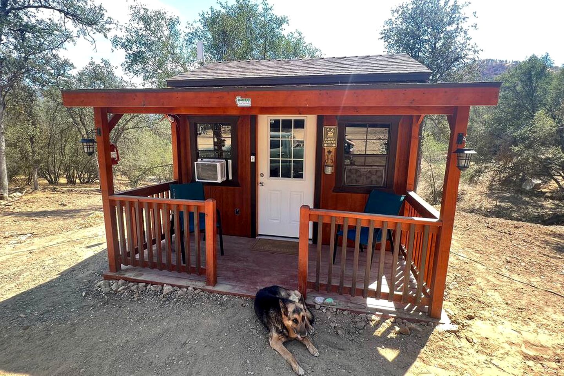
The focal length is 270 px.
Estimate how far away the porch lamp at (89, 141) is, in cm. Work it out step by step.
Edge pixels: (90, 130), (91, 156)
True span: about 29.4 cm
Apparent span = sqrt((91 - 90)^2 + (156 - 130)^2) = 26 px
Depth = focal length * true span / apparent span = 270 * 29.4 / 26 = 305.3 cm
